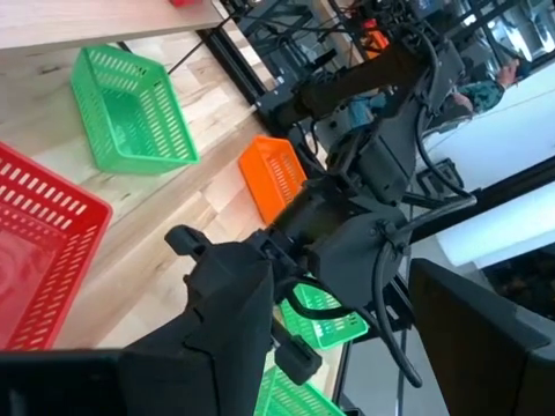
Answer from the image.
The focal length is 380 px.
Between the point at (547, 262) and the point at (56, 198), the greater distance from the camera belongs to the point at (547, 262).
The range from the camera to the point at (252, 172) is 25.2 inches.
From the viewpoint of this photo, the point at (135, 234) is 17.1 inches away.
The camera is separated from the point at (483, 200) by 28.4 inches.
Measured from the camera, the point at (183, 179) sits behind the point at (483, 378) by 18.4 inches.
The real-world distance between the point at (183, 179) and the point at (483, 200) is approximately 22.7 inches.
